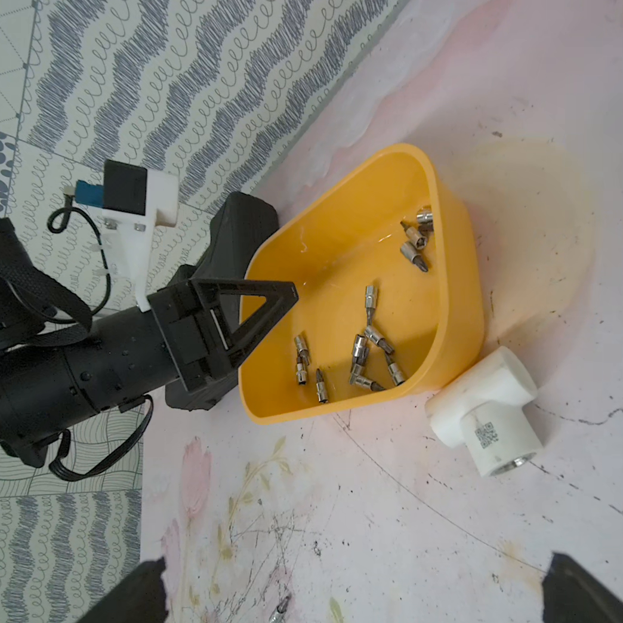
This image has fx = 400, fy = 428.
To be in line with the white fitting @ [476, 413], the fingertips should slide 72 millimetres to the right.
The white fitting @ [476, 413] is at a depth of 232 millimetres.
